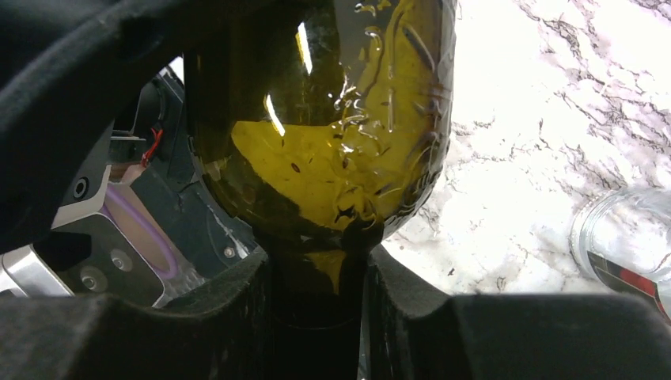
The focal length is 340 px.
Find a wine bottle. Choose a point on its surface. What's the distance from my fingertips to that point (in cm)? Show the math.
Where the fingertips would meet: at (325, 236), depth ≈ 14.9 cm
Wine bottle: at (317, 81), depth ≈ 7.8 cm
Ahead = object depth − fingertip depth = 7.8 − 14.9 = -7.1 cm
Right of the fingertips ≈ 0.1 cm
Down from the fingertips ≈ -4.4 cm
Total distance = √(ahead² + right² + down²) = √((-7.1)² + 0.1² + (-4.4)²) = 8.4 cm
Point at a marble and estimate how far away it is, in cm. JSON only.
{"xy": [562, 114], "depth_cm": 30.6}
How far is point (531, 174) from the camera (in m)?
0.316
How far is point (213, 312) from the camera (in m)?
0.062
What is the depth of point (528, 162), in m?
0.315
